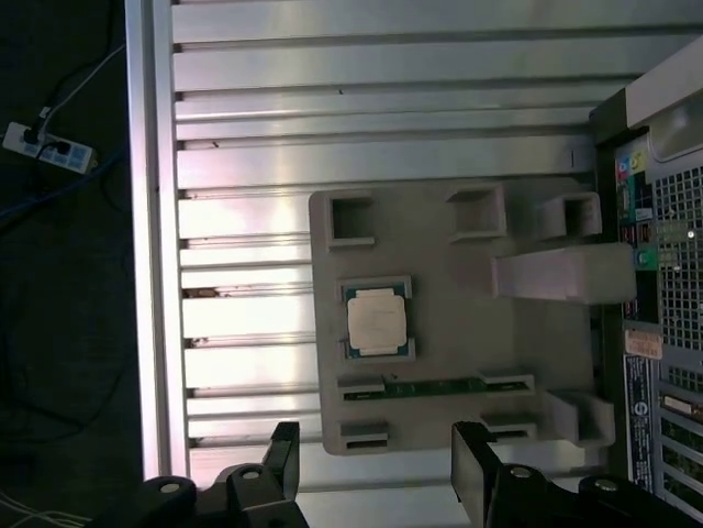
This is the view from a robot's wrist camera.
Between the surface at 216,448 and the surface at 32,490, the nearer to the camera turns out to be the surface at 216,448.
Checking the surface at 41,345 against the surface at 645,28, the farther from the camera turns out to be the surface at 41,345.
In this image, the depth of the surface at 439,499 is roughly 346 millimetres.
